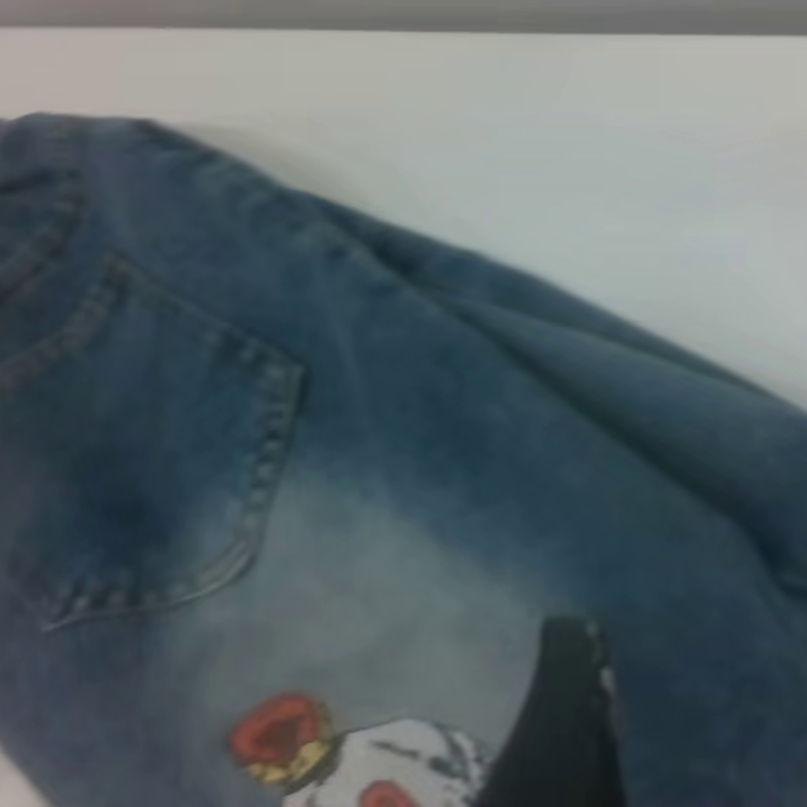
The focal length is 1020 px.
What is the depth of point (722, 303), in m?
0.312
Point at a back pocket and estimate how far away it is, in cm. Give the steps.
Position in the image: (125, 444)
Endpoints: (3, 567), (261, 342)
Apparent size = sqrt((261 - 3)**2 + (567 - 342)**2) = 342 px
Real size ~ 10.0 cm
Depth = focal length * real size / apparent size = 1020 * 10.0 / 342 = 29.8 cm
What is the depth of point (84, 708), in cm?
27.9
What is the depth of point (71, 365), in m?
0.337
